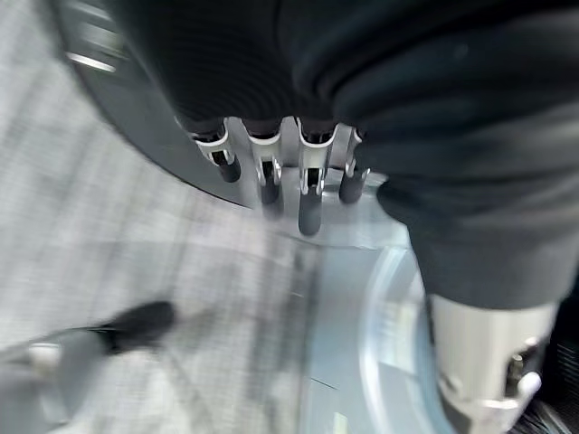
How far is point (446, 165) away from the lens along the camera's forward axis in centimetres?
6.3

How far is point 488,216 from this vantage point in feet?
0.219

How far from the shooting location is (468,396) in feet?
0.310

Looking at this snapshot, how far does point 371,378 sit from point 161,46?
1.417 ft

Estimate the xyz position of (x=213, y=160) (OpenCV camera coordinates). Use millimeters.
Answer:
(-41, -37, 143)

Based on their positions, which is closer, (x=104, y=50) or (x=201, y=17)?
(x=201, y=17)

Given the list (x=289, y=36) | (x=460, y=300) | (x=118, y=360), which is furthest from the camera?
(x=118, y=360)

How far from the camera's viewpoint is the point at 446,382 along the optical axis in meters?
0.099

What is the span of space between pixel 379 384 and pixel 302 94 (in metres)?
0.400

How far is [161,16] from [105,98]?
14.8 centimetres

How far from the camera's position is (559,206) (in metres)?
0.062

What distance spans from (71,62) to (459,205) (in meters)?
0.209

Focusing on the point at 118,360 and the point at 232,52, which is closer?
the point at 232,52

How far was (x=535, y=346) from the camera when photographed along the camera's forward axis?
3.22 inches

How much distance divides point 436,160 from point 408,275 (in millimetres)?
352

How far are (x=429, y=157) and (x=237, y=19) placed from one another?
51 mm

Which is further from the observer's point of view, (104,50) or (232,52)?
(104,50)

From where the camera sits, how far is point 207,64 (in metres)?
0.070

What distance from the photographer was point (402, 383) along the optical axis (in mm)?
350

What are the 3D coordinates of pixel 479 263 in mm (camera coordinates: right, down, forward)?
(48, 8, 75)

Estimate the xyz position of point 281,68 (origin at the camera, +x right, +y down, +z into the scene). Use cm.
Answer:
(-0.3, -4.0, 6.9)

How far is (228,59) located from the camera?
0.068 m

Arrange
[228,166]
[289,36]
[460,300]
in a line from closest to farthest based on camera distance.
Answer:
[289,36]
[460,300]
[228,166]
